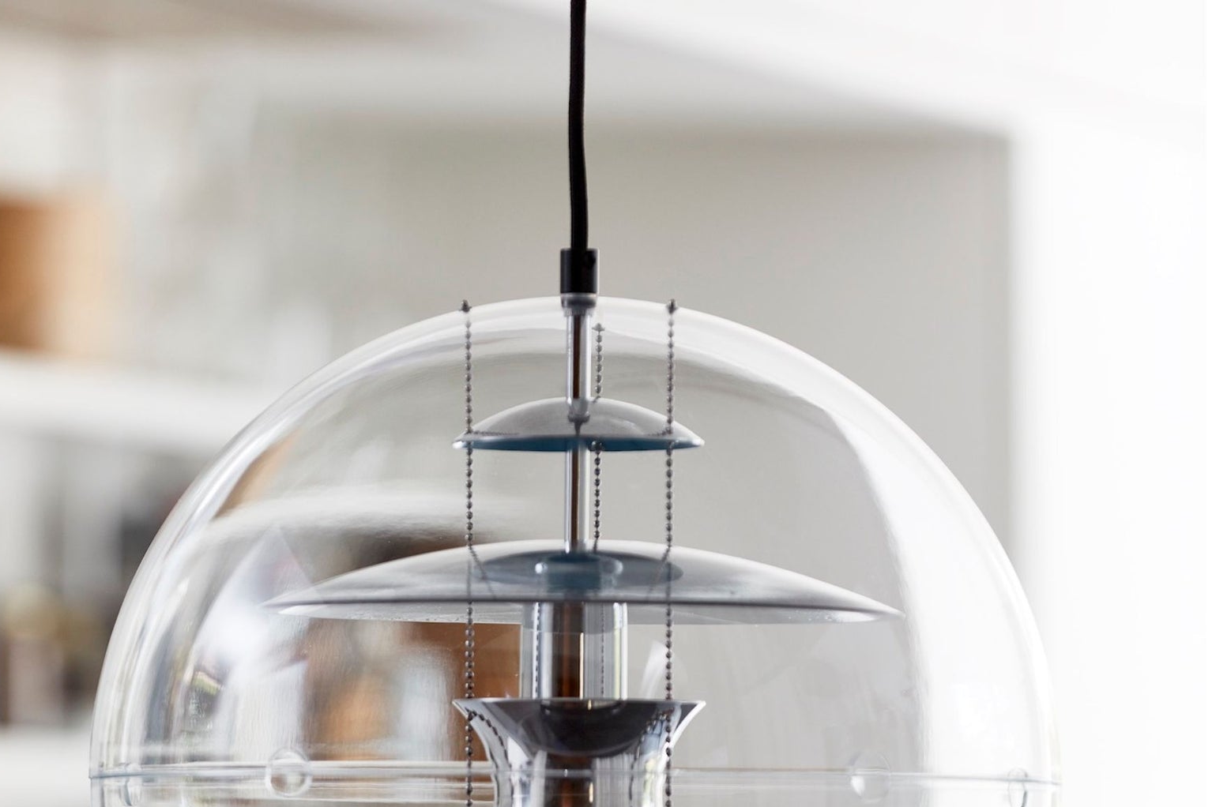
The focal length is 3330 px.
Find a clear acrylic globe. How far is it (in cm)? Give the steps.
Pixel: (769, 796)
Edge pixels: (93, 775), (1053, 803)
Apparent span = sqrt((1053 - 93)^2 + (803 - 775)^2) = 960 px
Actual span: about 40.5 cm
Depth = focal length * actual span / apparent span = 3330 * 40.5 / 960 = 140.5 cm
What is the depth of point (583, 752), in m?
1.332
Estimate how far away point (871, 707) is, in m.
1.388
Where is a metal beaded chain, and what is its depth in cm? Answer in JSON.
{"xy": [467, 694], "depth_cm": 136.4}
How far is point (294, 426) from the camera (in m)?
1.462
